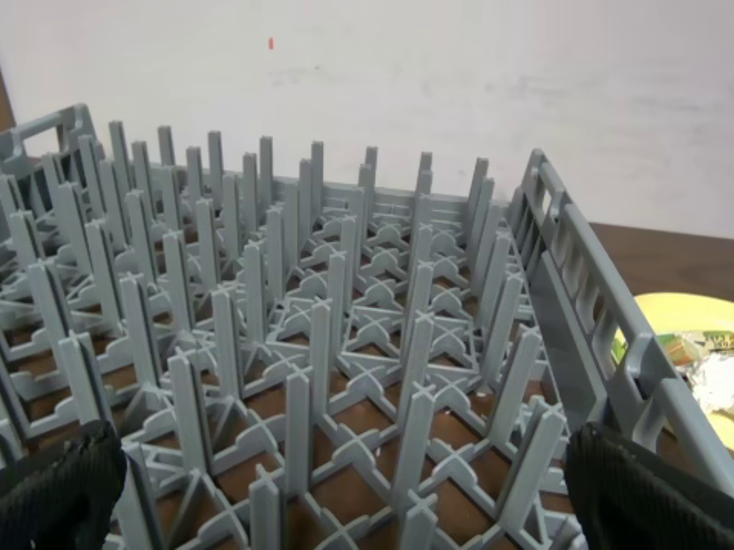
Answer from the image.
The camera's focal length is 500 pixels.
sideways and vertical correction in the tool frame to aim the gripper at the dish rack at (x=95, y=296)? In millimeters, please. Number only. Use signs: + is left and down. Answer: (+188, +111)
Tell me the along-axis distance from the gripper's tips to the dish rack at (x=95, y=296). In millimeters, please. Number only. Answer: 265
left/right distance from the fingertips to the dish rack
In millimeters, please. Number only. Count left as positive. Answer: +188
